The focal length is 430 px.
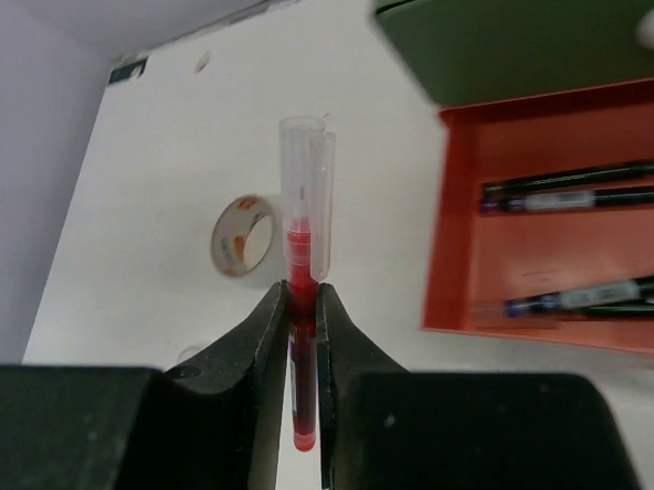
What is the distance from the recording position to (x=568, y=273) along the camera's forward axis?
0.225 m

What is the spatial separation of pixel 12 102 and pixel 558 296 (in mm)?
813

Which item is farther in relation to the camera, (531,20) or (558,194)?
(558,194)

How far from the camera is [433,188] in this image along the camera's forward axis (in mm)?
367

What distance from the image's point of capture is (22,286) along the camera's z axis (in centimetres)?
70.1

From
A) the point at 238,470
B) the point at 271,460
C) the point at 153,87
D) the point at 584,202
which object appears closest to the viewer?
the point at 238,470

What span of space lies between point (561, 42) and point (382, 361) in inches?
5.50

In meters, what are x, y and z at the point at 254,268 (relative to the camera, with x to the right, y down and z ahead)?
(-0.076, 0.025, 0.452)

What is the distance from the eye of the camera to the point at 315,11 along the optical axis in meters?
0.510

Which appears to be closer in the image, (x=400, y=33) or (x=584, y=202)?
(x=400, y=33)

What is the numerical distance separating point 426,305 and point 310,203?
11.5cm

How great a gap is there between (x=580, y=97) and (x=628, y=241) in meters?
0.084

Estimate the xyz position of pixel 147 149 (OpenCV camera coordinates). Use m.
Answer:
(-0.264, -0.141, 0.632)

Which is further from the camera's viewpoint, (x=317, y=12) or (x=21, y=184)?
(x=21, y=184)

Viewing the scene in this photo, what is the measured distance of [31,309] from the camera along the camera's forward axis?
28.05 inches

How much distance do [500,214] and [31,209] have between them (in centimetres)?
74.8

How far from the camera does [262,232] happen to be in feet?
1.513

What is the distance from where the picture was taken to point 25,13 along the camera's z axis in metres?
0.688

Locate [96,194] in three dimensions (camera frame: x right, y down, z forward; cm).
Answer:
(-36.8, -8.0, 68.3)

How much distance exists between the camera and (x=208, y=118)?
1.872ft

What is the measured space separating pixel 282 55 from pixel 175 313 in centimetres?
33.4

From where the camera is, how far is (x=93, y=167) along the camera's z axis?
2.348 ft

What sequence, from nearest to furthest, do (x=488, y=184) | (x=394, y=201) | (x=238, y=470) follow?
(x=238, y=470)
(x=488, y=184)
(x=394, y=201)
